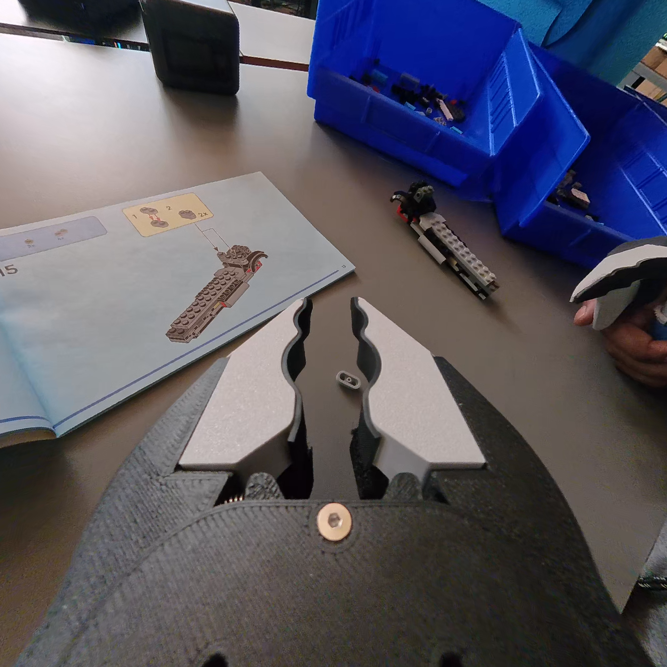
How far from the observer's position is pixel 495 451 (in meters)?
0.066

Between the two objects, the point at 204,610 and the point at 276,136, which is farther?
the point at 276,136

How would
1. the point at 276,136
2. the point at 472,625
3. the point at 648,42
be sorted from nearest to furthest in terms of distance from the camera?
the point at 472,625 < the point at 276,136 < the point at 648,42

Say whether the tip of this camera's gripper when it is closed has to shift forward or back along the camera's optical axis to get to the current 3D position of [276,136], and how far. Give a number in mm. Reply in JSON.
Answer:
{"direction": "forward", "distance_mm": 131}

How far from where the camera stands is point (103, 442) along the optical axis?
12.9cm

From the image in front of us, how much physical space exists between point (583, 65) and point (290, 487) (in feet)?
2.051

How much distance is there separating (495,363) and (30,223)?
326 millimetres

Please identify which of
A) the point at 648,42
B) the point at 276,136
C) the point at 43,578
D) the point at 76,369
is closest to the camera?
the point at 43,578

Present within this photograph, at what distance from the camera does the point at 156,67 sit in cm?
25.6

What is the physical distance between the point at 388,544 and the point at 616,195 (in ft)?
1.842

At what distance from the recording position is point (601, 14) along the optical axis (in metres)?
0.348

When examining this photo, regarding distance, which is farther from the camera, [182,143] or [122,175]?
[182,143]

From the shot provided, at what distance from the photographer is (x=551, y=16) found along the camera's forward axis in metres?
0.368

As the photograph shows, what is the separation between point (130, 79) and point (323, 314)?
0.960 feet

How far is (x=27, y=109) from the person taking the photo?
0.207 metres

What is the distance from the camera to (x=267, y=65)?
14.35 inches

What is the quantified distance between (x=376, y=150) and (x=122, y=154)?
0.252 meters

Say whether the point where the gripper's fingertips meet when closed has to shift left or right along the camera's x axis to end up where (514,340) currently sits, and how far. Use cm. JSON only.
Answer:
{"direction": "right", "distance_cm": 15.6}

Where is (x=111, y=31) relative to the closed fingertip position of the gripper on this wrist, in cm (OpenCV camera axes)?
(-22.8, -29.3, 13.4)

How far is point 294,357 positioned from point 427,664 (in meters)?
0.078

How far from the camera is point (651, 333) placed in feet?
0.776

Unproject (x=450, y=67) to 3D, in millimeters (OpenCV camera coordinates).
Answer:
(177, -401, 422)

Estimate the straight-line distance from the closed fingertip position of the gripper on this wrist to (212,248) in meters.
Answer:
0.105

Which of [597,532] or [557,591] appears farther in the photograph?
[597,532]

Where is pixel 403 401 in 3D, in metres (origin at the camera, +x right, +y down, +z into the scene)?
(0.020, 0.019, 0.079)

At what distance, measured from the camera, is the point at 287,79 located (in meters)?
0.347

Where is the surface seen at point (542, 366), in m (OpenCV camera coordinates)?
(0.176, 0.028, 0.236)
